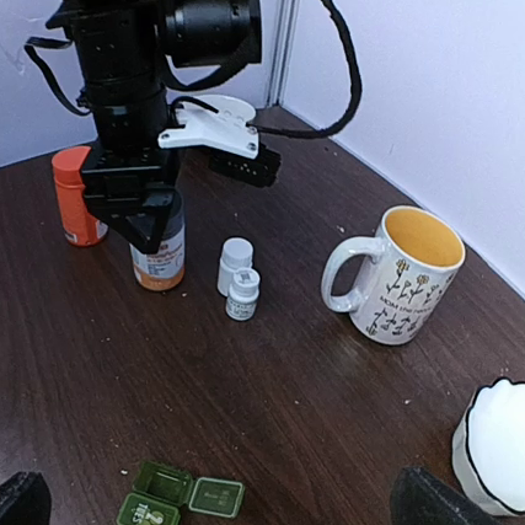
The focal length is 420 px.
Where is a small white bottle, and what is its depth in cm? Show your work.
Pixel: (245, 288)
Edge pixels: (228, 290), (258, 298)
Size in pixels = √((258 − 228)² + (298 − 290)²) = 31 px
Real size ≈ 3.0 cm
Distance = focal length × real size ÷ size in pixels = 420 × 3.0 ÷ 31 = 40.6 cm
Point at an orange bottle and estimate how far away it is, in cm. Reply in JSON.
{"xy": [86, 231], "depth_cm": 45.9}
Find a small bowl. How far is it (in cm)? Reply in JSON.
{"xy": [512, 459], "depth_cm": 30.8}
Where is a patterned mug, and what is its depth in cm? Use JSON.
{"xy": [417, 245], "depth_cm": 38.7}
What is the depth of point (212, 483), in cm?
27.8
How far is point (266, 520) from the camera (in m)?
0.284
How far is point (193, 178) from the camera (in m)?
0.590
